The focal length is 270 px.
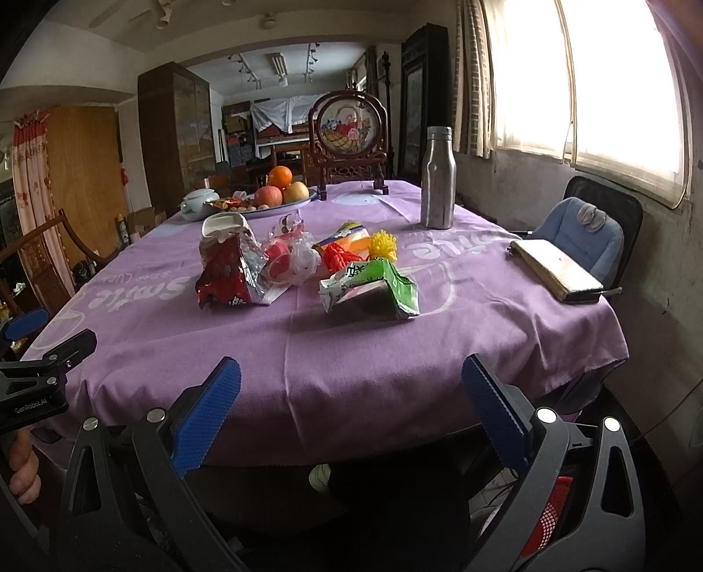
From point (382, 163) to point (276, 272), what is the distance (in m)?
0.679

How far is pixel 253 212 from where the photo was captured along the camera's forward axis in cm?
68.4

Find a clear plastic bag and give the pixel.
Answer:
(289, 260)

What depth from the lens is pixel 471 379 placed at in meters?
0.102

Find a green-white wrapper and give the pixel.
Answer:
[401,290]

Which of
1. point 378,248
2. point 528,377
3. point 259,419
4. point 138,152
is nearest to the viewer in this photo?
point 259,419

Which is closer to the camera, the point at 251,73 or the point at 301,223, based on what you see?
the point at 301,223

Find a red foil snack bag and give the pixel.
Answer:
[226,274]

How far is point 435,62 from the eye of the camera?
1405 millimetres

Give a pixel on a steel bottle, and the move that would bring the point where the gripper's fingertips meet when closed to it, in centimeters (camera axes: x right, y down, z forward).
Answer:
(436, 177), offset (16.9, -24.5, 36.7)

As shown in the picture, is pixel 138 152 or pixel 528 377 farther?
pixel 138 152

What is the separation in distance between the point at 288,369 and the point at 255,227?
0.489 m

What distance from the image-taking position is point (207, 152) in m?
2.834

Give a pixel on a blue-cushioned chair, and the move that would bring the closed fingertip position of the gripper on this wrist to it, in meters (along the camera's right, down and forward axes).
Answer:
(579,232), offset (0.778, -0.205, 0.541)

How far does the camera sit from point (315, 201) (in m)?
0.814

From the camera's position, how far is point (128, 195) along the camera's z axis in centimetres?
197.5

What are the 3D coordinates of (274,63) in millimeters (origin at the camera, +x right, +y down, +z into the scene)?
(-1153, -3254, 2931)

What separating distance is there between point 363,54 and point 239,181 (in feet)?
9.093

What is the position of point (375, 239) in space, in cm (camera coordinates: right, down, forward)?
(3.4, -6.1, 38.0)

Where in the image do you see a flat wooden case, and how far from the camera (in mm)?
[556,268], 306 mm

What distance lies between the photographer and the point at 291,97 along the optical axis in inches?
170.93

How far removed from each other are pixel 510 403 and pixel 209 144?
391.3 centimetres

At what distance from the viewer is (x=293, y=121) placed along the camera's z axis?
4.615 metres
